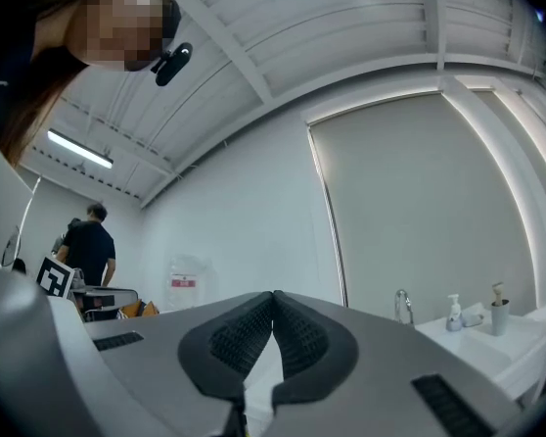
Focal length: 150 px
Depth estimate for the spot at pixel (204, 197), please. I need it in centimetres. 171.6 cm
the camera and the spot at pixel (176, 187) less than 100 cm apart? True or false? False
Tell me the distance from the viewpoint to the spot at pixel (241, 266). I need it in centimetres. 111.8 cm
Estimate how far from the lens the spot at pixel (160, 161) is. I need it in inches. 82.9 in
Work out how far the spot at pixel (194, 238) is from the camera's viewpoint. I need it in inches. 62.0 in
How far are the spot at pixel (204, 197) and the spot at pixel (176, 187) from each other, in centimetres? 117.7 cm
